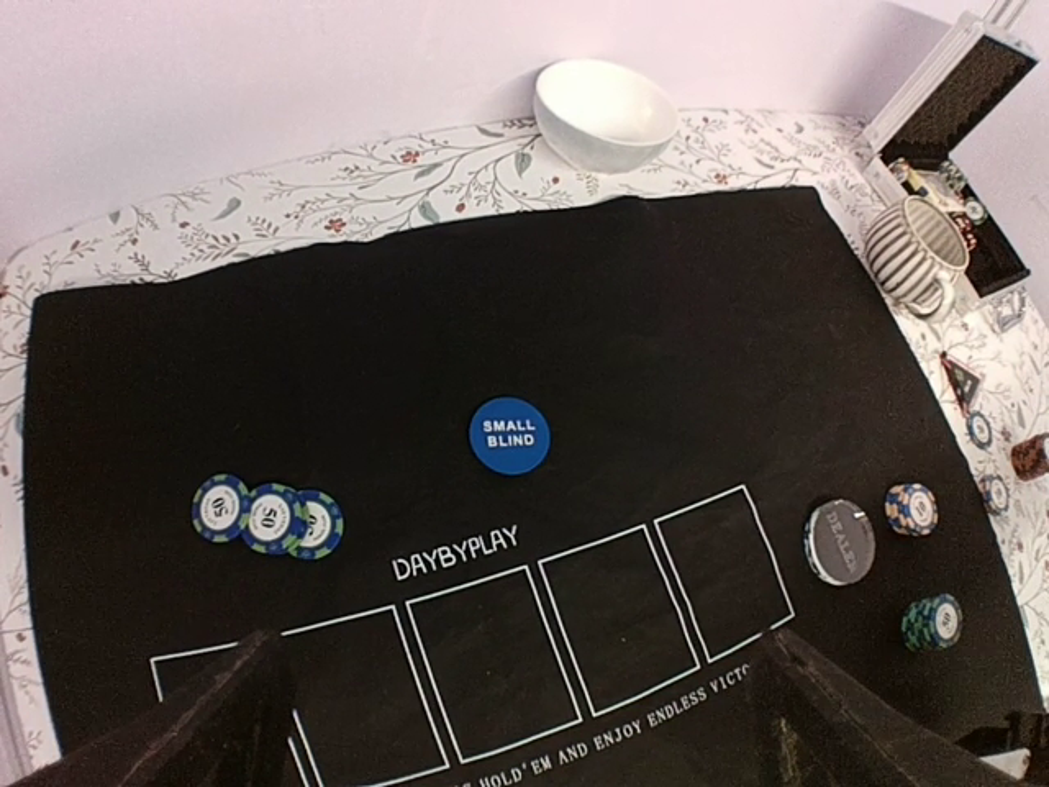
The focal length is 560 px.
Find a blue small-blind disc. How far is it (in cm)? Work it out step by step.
Location: (510, 436)
Edges: (469, 436), (549, 436)
Apparent size = 549 - 469 = 80 px
Actual size ≈ 4.8 cm
Depth = focal length × actual size / apparent size = 560 × 4.8 / 80 = 33.6 cm
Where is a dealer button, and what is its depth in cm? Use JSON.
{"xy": [838, 541], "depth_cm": 33.3}
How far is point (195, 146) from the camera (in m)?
0.354
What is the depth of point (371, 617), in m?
0.276
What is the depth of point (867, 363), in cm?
41.1
